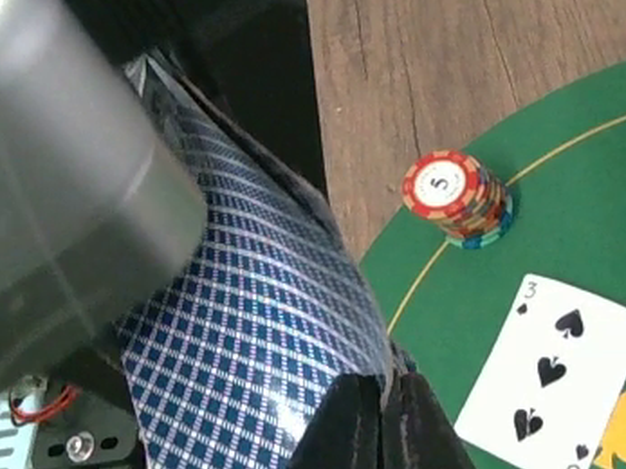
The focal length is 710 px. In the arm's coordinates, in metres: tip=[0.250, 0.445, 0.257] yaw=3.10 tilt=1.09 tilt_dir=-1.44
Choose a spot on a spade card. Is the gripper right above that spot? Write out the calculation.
Spade card: at (542, 401)
Going straight down, the gripper lands at: (379, 416)
Offset right in the picture ~ 0.001 m
Offset up in the picture ~ 0.071 m
Picture right, in the arm's axes = (cos(yaw), sin(yaw)) = (cos(3.10), sin(3.10)) = (-0.999, 0.042)
Picture up, in the arm's axes = (-sin(yaw), cos(yaw)) = (-0.042, -0.999)
Move = offset right * picture right + offset up * picture up = 0.001 * (-0.999, 0.042) + 0.071 * (-0.042, -0.999) = (-0.004, -0.071) m
Target = tip + move = (0.250, 0.445) + (-0.004, -0.071) = (0.246, 0.374) m
Length of the move = sqrt((-0.004)**2 + (-0.071)**2) = 0.071 m
Lined up (within 0.02 m)? 0.071 >= 0.02, so no
